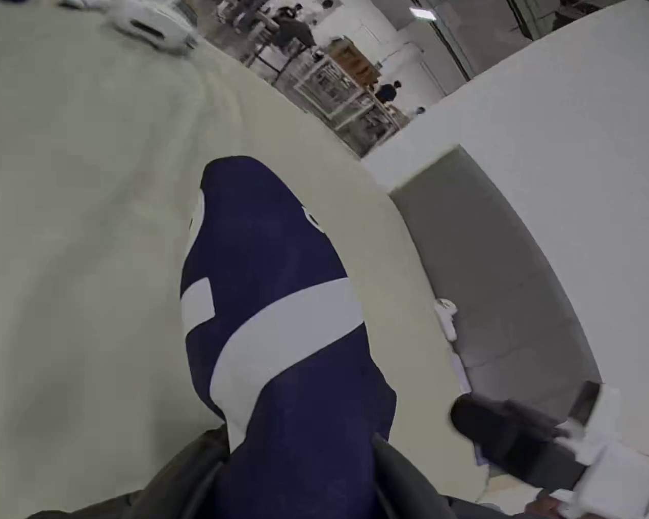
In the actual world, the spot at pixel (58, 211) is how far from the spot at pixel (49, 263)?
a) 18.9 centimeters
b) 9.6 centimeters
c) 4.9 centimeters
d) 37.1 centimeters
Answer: c) 4.9 centimeters
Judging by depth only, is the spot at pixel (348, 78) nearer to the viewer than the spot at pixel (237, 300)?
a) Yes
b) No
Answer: b) No
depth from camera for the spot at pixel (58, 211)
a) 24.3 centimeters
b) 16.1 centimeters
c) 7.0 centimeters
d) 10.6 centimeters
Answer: b) 16.1 centimeters
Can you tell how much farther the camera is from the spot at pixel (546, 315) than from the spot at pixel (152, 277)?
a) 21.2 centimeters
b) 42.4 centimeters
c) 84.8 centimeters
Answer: b) 42.4 centimeters
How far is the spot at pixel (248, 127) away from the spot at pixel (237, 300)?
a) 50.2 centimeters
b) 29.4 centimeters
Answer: a) 50.2 centimeters
